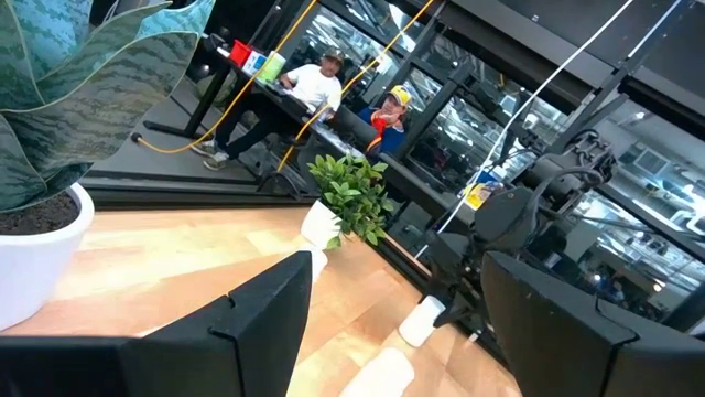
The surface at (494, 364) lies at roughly 0.68 meters from the camera.
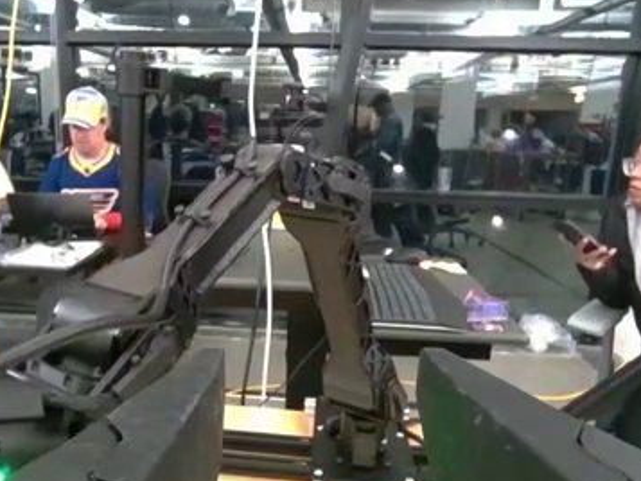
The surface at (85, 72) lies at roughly 3.36 meters from the camera.
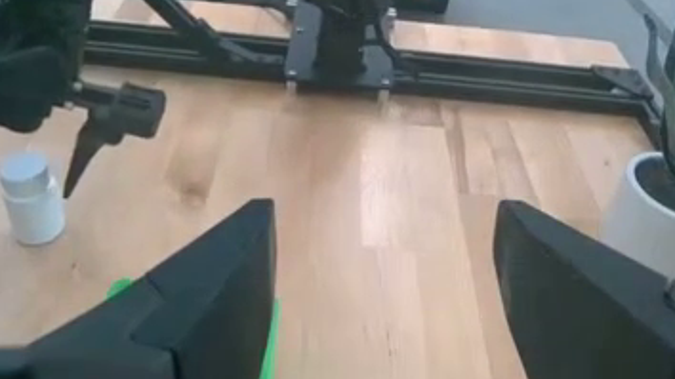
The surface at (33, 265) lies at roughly 0.48 meters from the camera.
